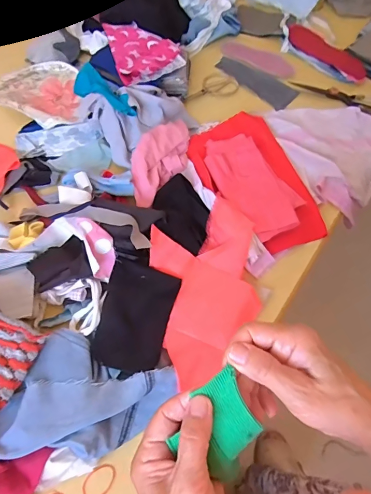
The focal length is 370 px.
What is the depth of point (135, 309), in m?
0.618
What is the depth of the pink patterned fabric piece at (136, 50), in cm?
90.5
